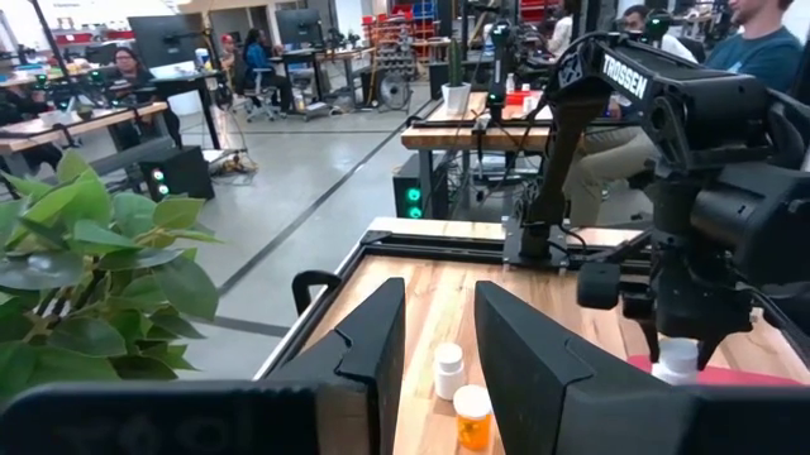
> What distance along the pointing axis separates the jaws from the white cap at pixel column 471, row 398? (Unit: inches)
Approximately 11.3 in.
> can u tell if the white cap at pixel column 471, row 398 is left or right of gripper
From what I can see, right.
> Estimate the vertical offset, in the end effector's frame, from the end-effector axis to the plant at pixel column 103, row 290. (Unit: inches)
You'd move 1.6 in down.
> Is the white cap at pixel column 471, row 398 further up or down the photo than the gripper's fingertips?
The white cap at pixel column 471, row 398 is further down in the photo.
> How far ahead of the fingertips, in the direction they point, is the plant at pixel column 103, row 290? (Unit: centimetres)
The plant at pixel column 103, row 290: 8.2 cm.
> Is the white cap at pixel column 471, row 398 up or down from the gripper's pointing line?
Shift down.
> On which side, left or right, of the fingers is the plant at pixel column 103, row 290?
Hmm, left.
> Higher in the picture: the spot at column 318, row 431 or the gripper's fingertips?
The gripper's fingertips are higher in the picture.
